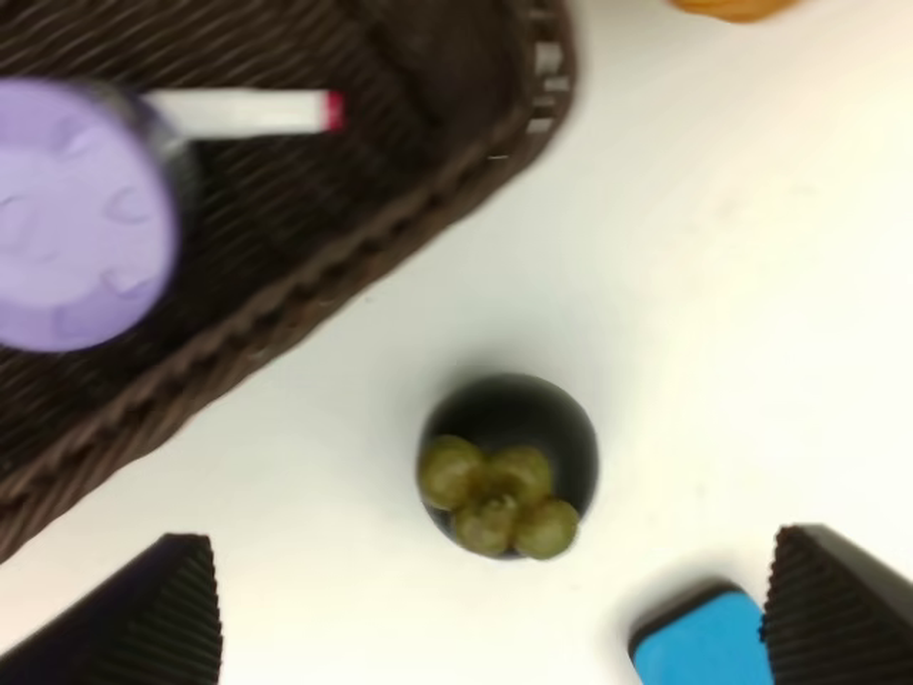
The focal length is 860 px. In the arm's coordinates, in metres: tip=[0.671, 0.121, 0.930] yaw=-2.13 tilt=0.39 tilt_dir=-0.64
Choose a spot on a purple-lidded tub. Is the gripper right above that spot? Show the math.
Purple-lidded tub: pixel (90, 213)
Going straight down, the gripper lands at: (458, 439)
Offset right in the image ≈ -0.098 m
Offset up in the image ≈ 0.066 m
Image right, in the arm's axes = (cos(yaw), sin(yaw)) = (cos(-2.13), sin(-2.13)) = (-0.531, -0.848)
Image up, in the arm's axes = (-sin(yaw), cos(yaw)) = (0.848, -0.531)
Move = offset right × image right + offset up × image up = -0.098 × (-0.531, -0.848) + 0.066 × (0.848, -0.531) = (0.108, 0.048) m
New position = tip + move = (0.671, 0.121) + (0.108, 0.048) = (0.779, 0.169) m
Length of the move = √(0.108² + 0.048²) = 0.118 m
Lined up (within 0.02 m)? 0.118 ≥ 0.02, so no
